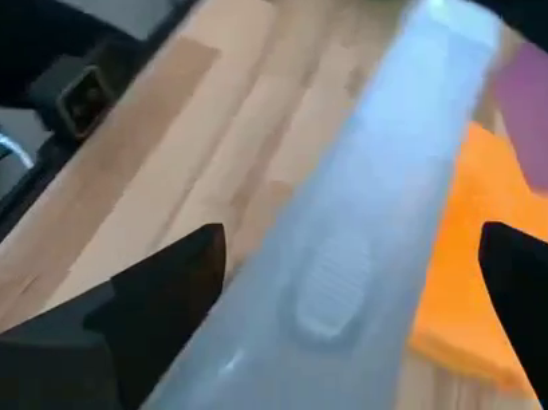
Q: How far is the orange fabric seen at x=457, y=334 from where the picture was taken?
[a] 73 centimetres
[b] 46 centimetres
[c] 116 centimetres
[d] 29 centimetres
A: d
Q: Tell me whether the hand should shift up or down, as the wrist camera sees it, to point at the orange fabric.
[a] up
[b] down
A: b
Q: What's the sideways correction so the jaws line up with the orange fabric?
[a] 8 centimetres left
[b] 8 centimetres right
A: b
